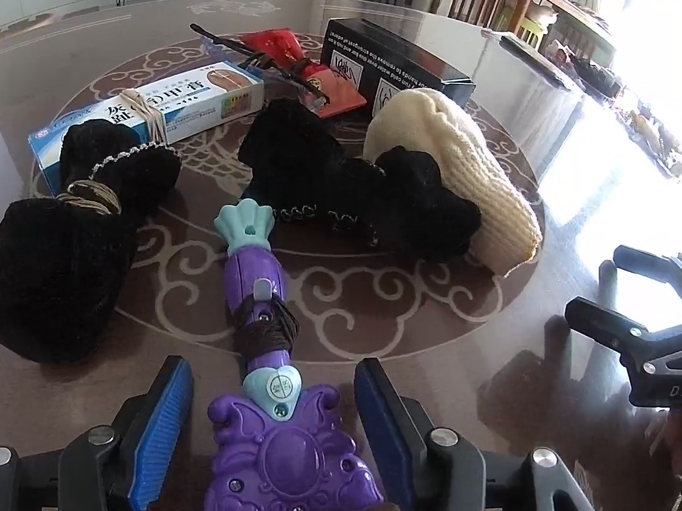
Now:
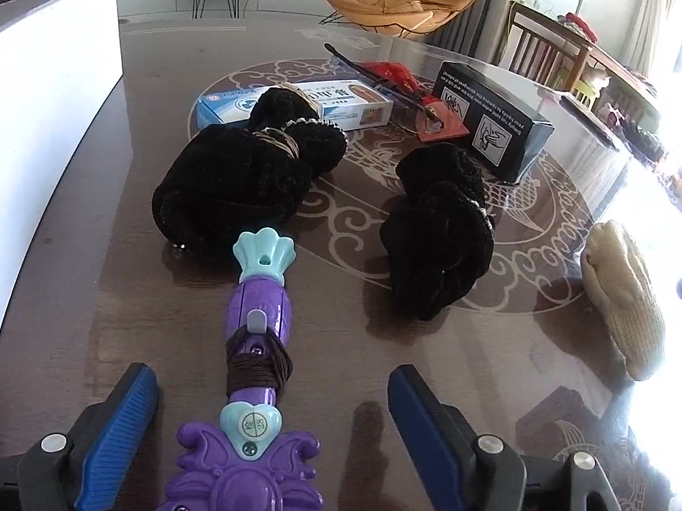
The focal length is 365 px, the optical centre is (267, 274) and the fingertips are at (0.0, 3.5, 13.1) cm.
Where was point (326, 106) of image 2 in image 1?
[169, 110]
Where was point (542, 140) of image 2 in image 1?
[462, 98]
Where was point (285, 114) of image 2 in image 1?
[91, 157]
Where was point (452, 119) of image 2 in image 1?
[342, 89]
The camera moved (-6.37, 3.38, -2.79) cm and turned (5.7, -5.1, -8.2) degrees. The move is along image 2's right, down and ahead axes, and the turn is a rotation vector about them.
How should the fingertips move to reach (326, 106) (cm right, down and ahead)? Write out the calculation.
Same point in image 1: (169, 110)
Lens distortion: too large to triangulate
Estimated depth ~ 21.8 cm
Right of the camera ~ 3.8 cm
Down from the camera ~ -11.0 cm
Offset = (right, down, depth) - fingertips = (3.8, -11.0, 21.8) - (0.0, 3.5, 13.1) = (3.8, -14.5, 8.7) cm
Between the fingers? no
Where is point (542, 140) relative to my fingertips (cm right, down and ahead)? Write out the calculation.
Same point in image 1: (462, 98)
Lens distortion: too large to triangulate
Estimated depth ~ 20.2 cm
Right of the camera ~ 20.7 cm
Down from the camera ~ -10.1 cm
Offset = (right, down, depth) - fingertips = (20.7, -10.1, 20.2) - (0.0, 3.5, 13.1) = (20.7, -13.6, 7.1) cm
Between the fingers? no
